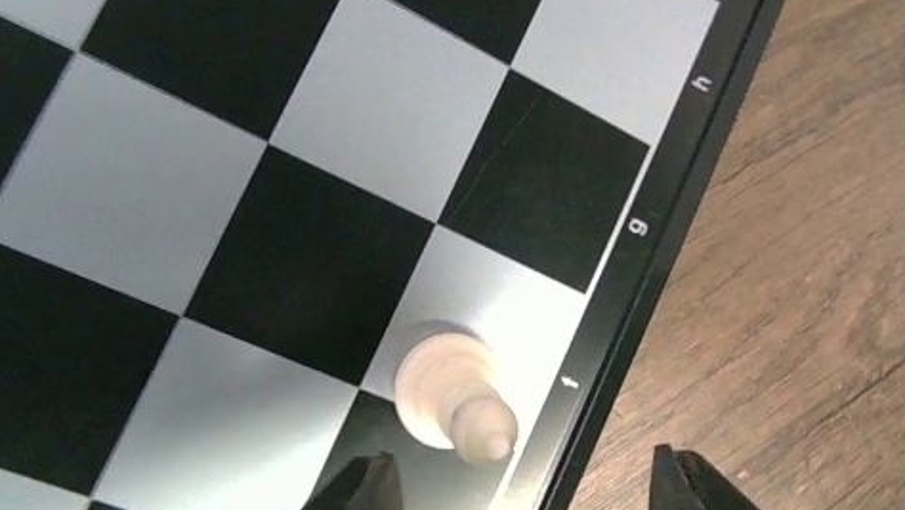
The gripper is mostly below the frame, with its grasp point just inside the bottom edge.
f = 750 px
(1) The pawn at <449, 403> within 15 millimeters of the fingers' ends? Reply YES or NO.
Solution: NO.
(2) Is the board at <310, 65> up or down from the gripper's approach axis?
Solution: Up.
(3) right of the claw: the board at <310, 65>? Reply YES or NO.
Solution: NO.
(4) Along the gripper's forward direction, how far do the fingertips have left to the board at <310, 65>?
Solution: 2.1 inches forward.
